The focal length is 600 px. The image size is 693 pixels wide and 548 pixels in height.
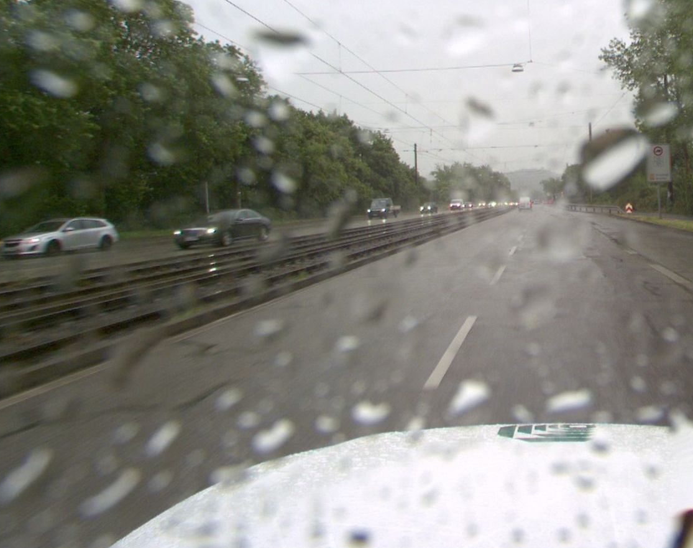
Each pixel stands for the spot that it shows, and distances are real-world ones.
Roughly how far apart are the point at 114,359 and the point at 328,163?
63.4 m

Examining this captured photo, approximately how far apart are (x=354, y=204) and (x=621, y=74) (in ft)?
137

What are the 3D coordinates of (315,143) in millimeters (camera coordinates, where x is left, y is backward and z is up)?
(2891, -69383, 14100)

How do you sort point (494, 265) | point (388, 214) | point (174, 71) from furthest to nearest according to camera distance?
point (388, 214) → point (174, 71) → point (494, 265)

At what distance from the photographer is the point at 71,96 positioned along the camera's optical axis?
1464 inches

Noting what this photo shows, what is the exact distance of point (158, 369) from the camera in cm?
658

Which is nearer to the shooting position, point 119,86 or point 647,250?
point 647,250

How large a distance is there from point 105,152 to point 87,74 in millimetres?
10752

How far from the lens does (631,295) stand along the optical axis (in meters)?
8.66

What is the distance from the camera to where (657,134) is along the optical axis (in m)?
36.7

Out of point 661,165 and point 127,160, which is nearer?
point 661,165

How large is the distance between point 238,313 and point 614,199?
6495 cm

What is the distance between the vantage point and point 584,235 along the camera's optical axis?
2292 cm

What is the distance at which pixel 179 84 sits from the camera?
41.7 metres

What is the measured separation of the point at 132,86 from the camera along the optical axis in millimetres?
43778

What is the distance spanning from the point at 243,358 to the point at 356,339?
46.3 inches

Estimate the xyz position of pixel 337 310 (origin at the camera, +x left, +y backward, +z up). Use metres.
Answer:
(0.03, -9.07, -0.49)

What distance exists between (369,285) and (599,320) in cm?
533

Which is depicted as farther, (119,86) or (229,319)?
(119,86)

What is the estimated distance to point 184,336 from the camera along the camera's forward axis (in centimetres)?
819

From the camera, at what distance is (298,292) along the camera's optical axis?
36.5ft

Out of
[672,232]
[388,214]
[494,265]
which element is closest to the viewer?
[494,265]

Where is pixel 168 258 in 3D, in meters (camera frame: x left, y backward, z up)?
(4.76, -20.11, 0.56)
